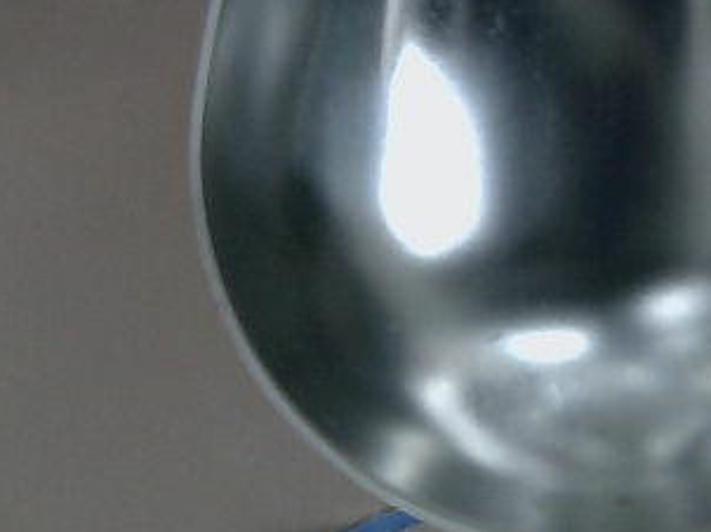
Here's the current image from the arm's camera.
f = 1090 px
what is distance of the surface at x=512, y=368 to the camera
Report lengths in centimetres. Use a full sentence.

Measured from the camera, the surface at x=512, y=368 is 12.5 cm away.

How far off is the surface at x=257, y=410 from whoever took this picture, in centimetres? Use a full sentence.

The camera is separated from the surface at x=257, y=410 by 42.4 cm.

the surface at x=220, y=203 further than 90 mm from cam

Yep

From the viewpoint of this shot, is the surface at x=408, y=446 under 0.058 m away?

Nope

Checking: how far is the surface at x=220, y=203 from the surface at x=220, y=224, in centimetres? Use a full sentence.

Taking depth into account, the surface at x=220, y=203 and the surface at x=220, y=224 are 0.3 cm apart.

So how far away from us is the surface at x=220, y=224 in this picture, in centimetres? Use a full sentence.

The estimated depth of the surface at x=220, y=224 from the camera is 13.8 cm.

